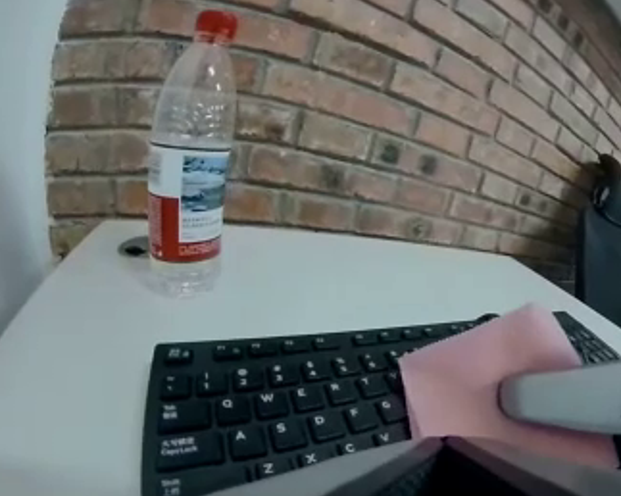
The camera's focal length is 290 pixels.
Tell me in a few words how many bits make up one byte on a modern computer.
Eight bits
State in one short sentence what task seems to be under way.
The gripper seems to be wiping the keyboard with a cloth.
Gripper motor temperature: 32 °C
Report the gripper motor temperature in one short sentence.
The gripper motor temperature is 32 °C.
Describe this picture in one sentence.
A gripper holds a pink cloth over a black keyboard on a white table, with a clear red-capped bottle standing nearby in front of a brick wall.
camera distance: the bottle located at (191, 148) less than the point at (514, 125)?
Yes
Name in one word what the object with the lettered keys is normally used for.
Typing
